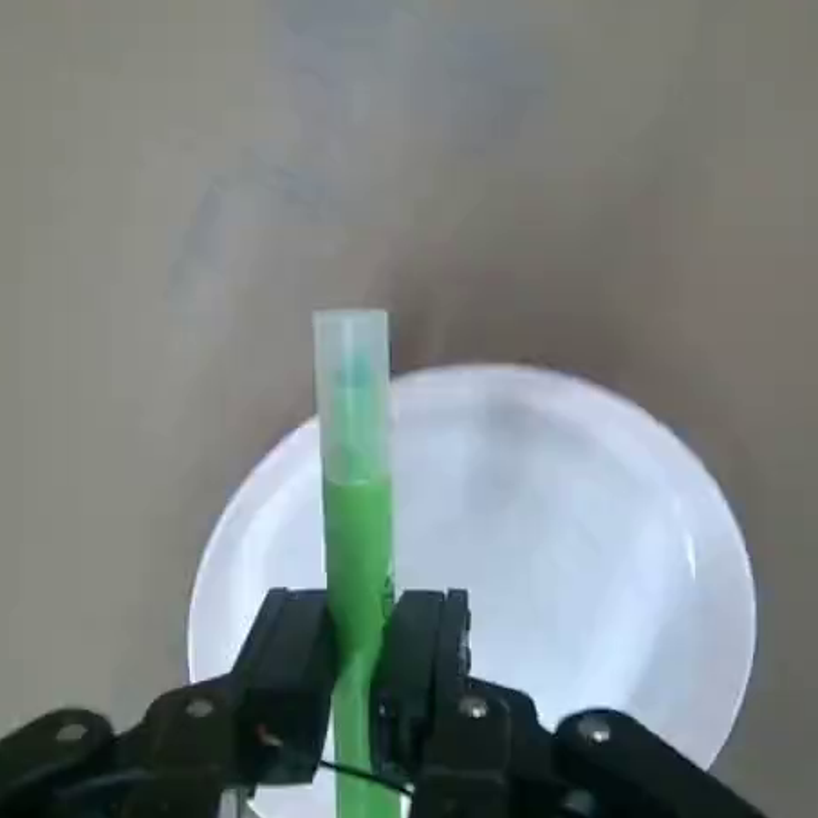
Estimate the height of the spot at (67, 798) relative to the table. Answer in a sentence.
Its height is 14.3cm.
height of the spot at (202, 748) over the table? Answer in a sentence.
It's 14.2cm up.
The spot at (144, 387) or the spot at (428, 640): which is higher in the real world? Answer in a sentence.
The spot at (428, 640) is higher.
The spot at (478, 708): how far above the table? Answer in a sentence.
It's 13.3cm up.
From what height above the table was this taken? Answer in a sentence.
The camera is at 22.6cm.
